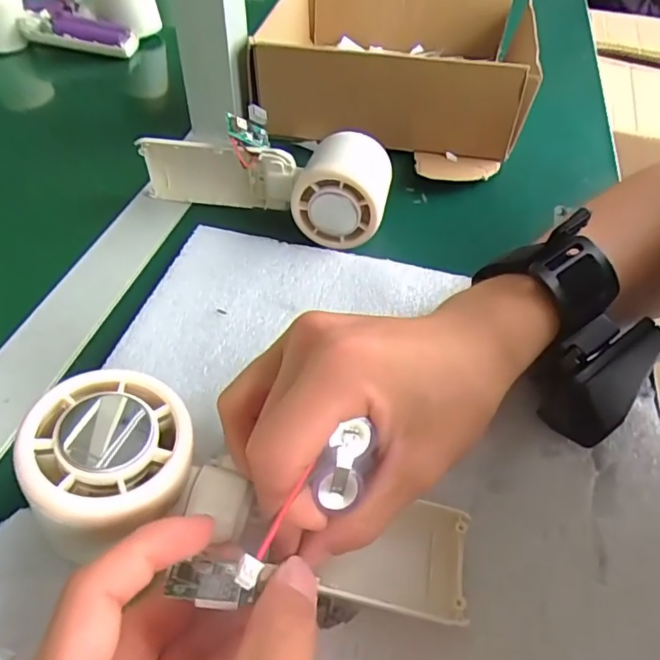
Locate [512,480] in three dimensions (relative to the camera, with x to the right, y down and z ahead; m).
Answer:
(0.080, 0.066, 0.237)

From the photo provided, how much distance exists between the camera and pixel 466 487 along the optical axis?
0.771 feet

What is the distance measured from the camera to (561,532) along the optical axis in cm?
22.1

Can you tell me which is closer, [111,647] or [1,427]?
[111,647]

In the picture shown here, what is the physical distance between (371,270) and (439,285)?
4.0 cm

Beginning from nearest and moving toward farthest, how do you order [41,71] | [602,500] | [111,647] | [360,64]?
[111,647] → [602,500] → [360,64] → [41,71]

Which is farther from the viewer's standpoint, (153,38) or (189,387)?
(153,38)

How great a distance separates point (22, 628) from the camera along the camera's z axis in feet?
0.630

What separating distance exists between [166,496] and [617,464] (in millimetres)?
193

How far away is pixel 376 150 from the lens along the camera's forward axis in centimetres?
34.7

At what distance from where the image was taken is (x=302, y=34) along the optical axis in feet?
1.926

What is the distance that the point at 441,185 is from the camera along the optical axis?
1.275 ft

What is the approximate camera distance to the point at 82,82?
59.4 cm

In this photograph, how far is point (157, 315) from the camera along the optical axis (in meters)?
0.292

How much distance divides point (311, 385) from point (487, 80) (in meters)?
0.307

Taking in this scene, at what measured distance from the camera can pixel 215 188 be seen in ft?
1.209

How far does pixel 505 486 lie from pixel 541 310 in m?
0.078

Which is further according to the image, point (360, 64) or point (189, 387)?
point (360, 64)

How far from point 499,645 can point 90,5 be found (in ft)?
2.164

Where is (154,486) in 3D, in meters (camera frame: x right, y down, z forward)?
(-0.057, 0.051, 0.176)

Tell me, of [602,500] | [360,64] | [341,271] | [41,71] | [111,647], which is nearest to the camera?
[111,647]

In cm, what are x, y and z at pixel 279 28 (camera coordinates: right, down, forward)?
(-5.6, -33.3, 59.5)

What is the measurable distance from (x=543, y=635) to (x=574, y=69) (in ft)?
2.097
